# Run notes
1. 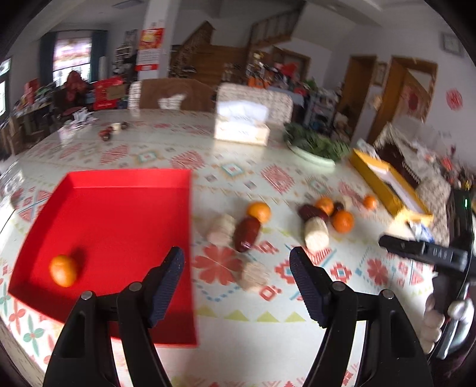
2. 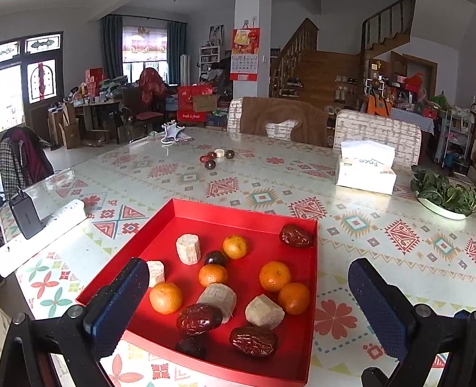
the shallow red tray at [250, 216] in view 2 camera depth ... 356 mm
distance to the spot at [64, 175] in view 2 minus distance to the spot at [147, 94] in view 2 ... -2708 mm
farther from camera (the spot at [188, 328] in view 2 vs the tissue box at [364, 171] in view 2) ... the tissue box at [364, 171] in view 2
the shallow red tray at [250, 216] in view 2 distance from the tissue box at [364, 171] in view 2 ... 297 mm
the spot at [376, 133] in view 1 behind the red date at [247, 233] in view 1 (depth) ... 1822 mm
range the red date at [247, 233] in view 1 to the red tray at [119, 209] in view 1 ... 184 mm
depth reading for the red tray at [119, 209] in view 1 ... 225 mm
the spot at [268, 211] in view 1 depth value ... 239 mm
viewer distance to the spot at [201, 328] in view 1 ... 138 mm
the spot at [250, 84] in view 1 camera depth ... 2210 mm
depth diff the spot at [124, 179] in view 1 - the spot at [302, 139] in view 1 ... -216 mm
